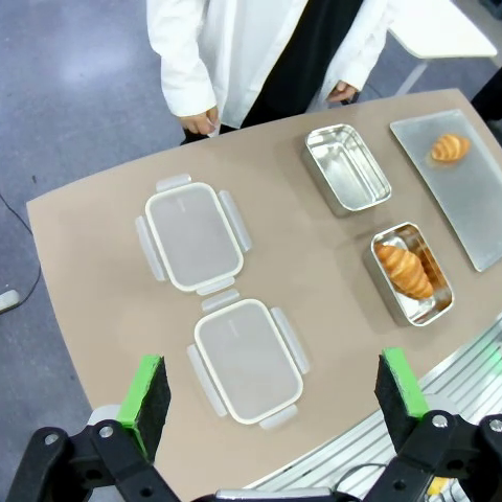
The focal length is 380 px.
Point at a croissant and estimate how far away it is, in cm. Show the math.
Pixel: (404, 267)
Edge pixels: (392, 245), (421, 299)
Size in the image = √((421 − 392)² + (299 − 245)²) = 61 px
Physical size ≈ 12.0 cm
Distance = focal length × physical size ÷ size in the image = 380 × 12.0 ÷ 61 = 74.8 cm
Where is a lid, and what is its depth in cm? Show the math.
Pixel: (255, 375)
Edge pixels: (222, 309), (274, 413)
Size in the image = √((274 − 222)² + (413 − 309)²) = 116 px
Physical size ≈ 19.1 cm
Distance = focal length × physical size ÷ size in the image = 380 × 19.1 ÷ 116 = 62.6 cm
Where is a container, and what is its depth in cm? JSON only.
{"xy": [348, 177], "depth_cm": 76.7}
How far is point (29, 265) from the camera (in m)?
1.349
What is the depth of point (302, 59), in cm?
69.9
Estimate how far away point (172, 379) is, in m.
0.557
